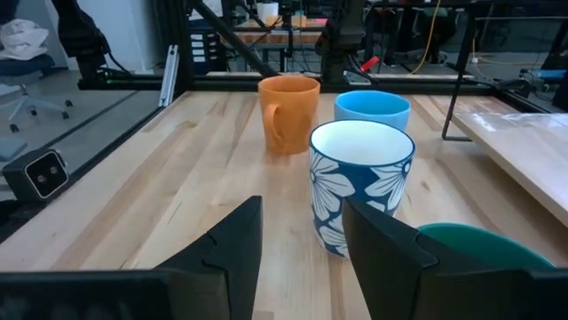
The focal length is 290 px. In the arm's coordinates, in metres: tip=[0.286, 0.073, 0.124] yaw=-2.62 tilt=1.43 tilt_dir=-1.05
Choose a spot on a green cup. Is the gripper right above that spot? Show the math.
Green cup: at (488, 247)
Spot straight below the gripper: below the picture
Offset right in the picture ≈ 0.097 m
Offset up in the picture ≈ 0.023 m
Picture right, in the arm's axes = (cos(yaw), sin(yaw)) = (cos(-2.62), sin(-2.62)) = (-0.867, -0.498)
Picture up, in the arm's axes = (-sin(yaw), cos(yaw)) = (0.498, -0.867)
Move = offset right × picture right + offset up × picture up = 0.097 × (-0.867, -0.498) + 0.023 × (0.498, -0.867) = (-0.073, -0.068) m
Goal = tip + move = (0.286, 0.073) + (-0.073, -0.068) = (0.213, 0.005) m
Length of the move = √((-0.073)² + (-0.068)²) = 0.100 m
Lined up (within 0.02 m)? 0.100 ≥ 0.02, so no
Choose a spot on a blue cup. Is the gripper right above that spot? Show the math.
Blue cup: at (364, 105)
Spot straight below the gripper: below the picture
Offset right in the picture ≈ 0.096 m
Offset up in the picture ≈ 0.284 m
Picture right, in the arm's axes = (cos(yaw), sin(yaw)) = (cos(-2.62), sin(-2.62)) = (-0.867, -0.498)
Picture up, in the arm's axes = (-sin(yaw), cos(yaw)) = (0.498, -0.867)
Move = offset right × picture right + offset up × picture up = 0.096 × (-0.867, -0.498) + 0.284 × (0.498, -0.867) = (0.058, -0.294) m
Goal = tip + move = (0.286, 0.073) + (0.058, -0.294) = (0.344, -0.221) m
Length of the move = √(0.058² + (-0.294)²) = 0.300 m
Lined up (within 0.02 m)? 0.300 ≥ 0.02, so no
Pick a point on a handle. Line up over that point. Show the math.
Handle: at (272, 107)
Spot straight below the gripper: below the picture
Offset right in the picture ≈ -0.025 m
Offset up in the picture ≈ 0.276 m
Picture right, in the arm's axes = (cos(yaw), sin(yaw)) = (cos(-2.62), sin(-2.62)) = (-0.867, -0.498)
Picture up, in the arm's axes = (-sin(yaw), cos(yaw)) = (0.498, -0.867)
Move = offset right × picture right + offset up × picture up = -0.025 × (-0.867, -0.498) + 0.276 × (0.498, -0.867) = (0.159, -0.227) m
Goal = tip + move = (0.286, 0.073) + (0.159, -0.227) = (0.445, -0.154) m
Length of the move = √(0.159² + (-0.227)²) = 0.277 m
Lined up before the move (within 0.02 m)? 0.277 ≥ 0.02, so no
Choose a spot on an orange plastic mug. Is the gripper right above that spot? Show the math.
Orange plastic mug: at (288, 137)
Spot straight below the gripper: below the picture
Offset right in the picture ≈ -0.005 m
Offset up in the picture ≈ 0.291 m
Picture right, in the arm's axes = (cos(yaw), sin(yaw)) = (cos(-2.62), sin(-2.62)) = (-0.867, -0.498)
Picture up, in the arm's axes = (-sin(yaw), cos(yaw)) = (0.498, -0.867)
Move = offset right × picture right + offset up × picture up = -0.005 × (-0.867, -0.498) + 0.291 × (0.498, -0.867) = (0.149, -0.250) m
Goal = tip + move = (0.286, 0.073) + (0.149, -0.250) = (0.435, -0.177) m
Length of the move = √(0.149² + (-0.250)²) = 0.291 m
Lined up (within 0.02 m)? 0.291 ≥ 0.02, so no
